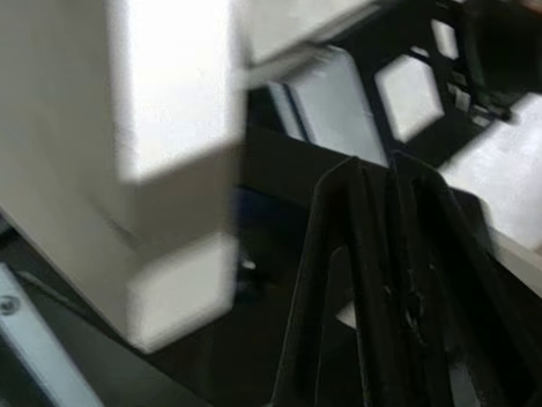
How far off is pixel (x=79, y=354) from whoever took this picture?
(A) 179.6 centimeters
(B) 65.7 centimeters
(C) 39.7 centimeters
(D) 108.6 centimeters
C
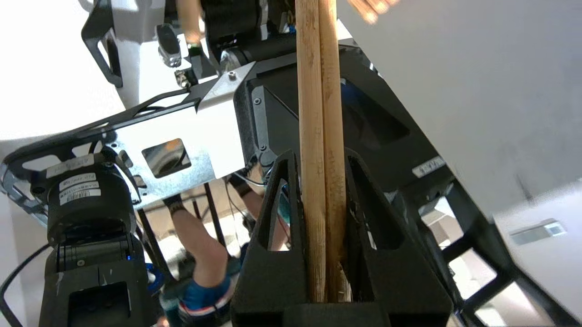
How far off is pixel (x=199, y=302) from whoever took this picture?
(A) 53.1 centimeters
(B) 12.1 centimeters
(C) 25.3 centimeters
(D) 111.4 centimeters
D
